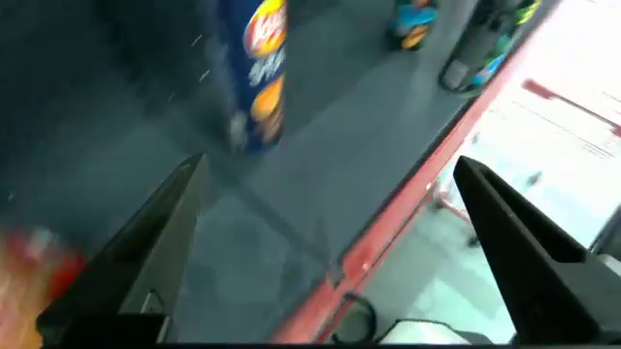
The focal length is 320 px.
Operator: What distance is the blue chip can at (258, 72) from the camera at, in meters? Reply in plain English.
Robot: The distance from the camera to the blue chip can at (258, 72) is 0.272 metres.
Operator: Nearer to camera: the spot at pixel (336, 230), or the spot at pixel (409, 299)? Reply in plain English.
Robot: Between the spot at pixel (336, 230) and the spot at pixel (409, 299), the lens is nearest to the spot at pixel (336, 230).
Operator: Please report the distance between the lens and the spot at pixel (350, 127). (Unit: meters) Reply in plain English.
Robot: Measured from the camera, the spot at pixel (350, 127) is 0.406 metres away.
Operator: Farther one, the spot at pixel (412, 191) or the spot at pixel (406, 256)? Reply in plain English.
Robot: In this photo, of the spot at pixel (412, 191) and the spot at pixel (406, 256), the more distant one is the spot at pixel (406, 256).
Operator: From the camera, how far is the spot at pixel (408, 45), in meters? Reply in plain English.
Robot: The range from the camera to the spot at pixel (408, 45) is 0.479 metres.
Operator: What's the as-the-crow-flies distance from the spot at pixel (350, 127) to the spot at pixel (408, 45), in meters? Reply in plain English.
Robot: The 3D distance between the spot at pixel (350, 127) and the spot at pixel (408, 45) comes to 0.184 metres.
